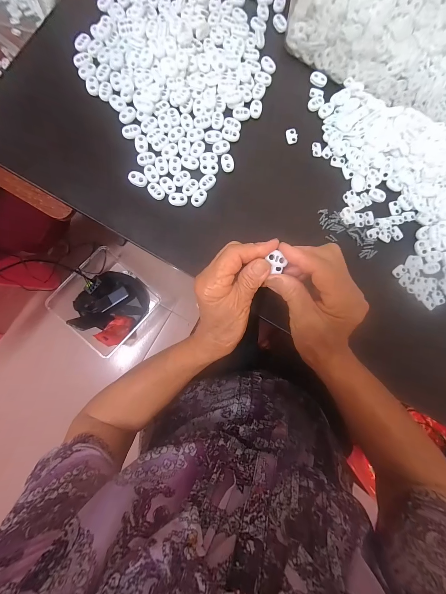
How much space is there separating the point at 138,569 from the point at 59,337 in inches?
71.00

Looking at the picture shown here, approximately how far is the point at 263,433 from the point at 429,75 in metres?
0.521

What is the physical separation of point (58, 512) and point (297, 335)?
243 millimetres

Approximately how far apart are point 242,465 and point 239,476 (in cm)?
1.1

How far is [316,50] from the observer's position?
0.309 meters

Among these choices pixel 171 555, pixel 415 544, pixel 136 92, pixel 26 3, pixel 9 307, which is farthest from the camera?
pixel 9 307

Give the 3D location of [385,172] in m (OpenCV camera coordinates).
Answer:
(0.213, -0.162, 0.316)

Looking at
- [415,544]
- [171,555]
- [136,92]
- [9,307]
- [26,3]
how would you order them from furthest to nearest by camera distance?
[9,307], [26,3], [136,92], [415,544], [171,555]

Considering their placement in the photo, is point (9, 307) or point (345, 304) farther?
point (9, 307)

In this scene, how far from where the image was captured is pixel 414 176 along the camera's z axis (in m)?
0.313

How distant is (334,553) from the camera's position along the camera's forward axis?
18.9 cm

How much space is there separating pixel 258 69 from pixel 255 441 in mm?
473

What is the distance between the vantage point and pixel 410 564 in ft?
0.617

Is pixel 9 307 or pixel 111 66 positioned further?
pixel 9 307

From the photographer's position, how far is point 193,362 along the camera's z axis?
0.853ft

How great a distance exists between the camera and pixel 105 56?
0.977 feet

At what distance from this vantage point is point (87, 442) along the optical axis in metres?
0.256

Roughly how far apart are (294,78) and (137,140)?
0.225m

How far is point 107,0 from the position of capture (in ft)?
0.997

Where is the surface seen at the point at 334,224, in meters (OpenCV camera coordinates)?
(0.142, -0.093, 0.310)

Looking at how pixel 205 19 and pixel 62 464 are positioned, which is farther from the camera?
pixel 205 19

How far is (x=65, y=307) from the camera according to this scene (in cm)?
95.1

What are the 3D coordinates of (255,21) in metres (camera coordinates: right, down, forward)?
(0.043, -0.364, 0.319)
